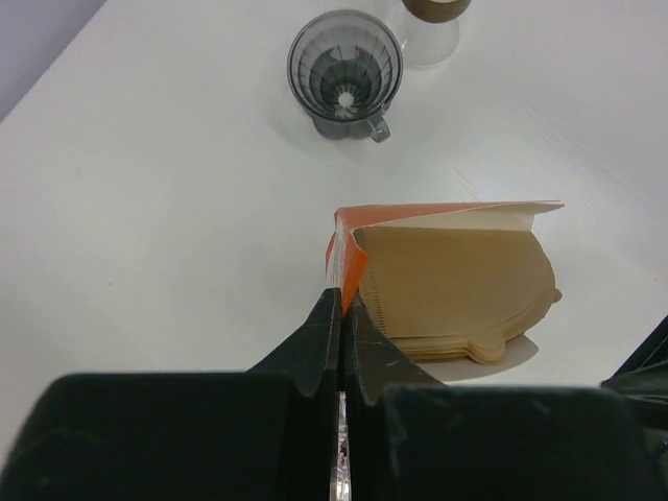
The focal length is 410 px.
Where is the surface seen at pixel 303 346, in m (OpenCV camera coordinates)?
(-0.008, 0.022, 0.093)

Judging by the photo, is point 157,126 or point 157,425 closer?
point 157,425

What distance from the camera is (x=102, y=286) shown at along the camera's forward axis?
0.454m

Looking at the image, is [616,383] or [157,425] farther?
[616,383]

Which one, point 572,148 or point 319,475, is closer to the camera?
point 319,475

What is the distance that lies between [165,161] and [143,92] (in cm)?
8.2

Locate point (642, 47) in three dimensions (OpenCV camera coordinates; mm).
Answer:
(330, -222, 440)

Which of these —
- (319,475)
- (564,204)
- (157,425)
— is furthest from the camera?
(564,204)

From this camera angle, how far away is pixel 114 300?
0.453m

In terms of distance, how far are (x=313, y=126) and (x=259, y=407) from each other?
0.443 meters

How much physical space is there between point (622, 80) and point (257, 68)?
40.1 centimetres

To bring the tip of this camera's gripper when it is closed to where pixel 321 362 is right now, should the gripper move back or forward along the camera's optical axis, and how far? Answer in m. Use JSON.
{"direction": "back", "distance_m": 0.066}

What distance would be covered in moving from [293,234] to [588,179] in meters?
0.327

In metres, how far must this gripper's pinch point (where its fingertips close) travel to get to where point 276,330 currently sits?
0.314

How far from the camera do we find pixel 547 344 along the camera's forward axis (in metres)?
0.440

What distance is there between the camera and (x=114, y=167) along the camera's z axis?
1.491 feet

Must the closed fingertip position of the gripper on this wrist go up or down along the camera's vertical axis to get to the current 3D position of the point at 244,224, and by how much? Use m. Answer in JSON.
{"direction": "up", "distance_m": 0.048}

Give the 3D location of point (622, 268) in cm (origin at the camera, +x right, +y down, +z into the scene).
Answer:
(30.8, 1.9, 43.9)

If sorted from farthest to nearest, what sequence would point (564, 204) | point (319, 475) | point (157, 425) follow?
point (564, 204) > point (319, 475) > point (157, 425)

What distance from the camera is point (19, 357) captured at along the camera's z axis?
1.495 feet

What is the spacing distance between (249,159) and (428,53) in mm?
228

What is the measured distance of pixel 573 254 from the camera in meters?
0.440

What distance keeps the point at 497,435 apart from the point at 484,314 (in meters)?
0.155

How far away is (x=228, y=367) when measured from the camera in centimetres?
44.9

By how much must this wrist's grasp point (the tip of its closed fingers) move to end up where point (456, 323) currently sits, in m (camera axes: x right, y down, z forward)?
(0.048, 0.011, 0.020)

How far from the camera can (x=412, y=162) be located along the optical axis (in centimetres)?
44.6

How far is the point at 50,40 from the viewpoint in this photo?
449 mm
